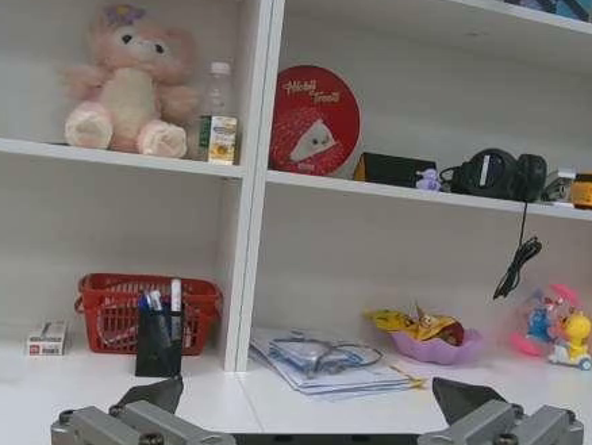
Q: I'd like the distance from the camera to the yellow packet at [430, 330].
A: 106.7cm
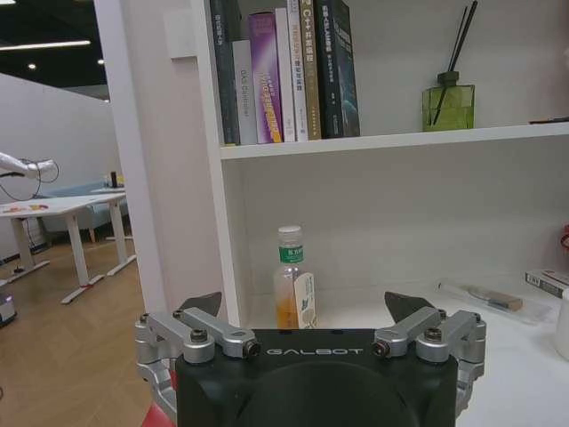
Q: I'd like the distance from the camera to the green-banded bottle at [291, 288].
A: 58.1cm
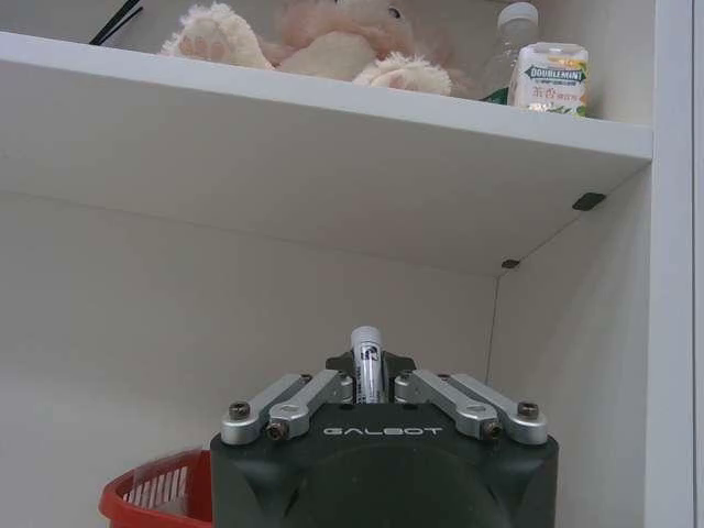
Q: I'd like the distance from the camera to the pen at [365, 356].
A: 19.9cm
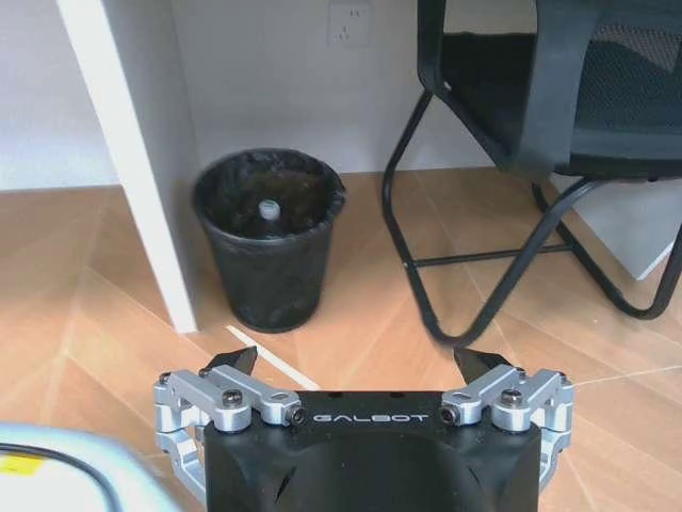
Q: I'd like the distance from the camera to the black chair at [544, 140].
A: 49.3cm
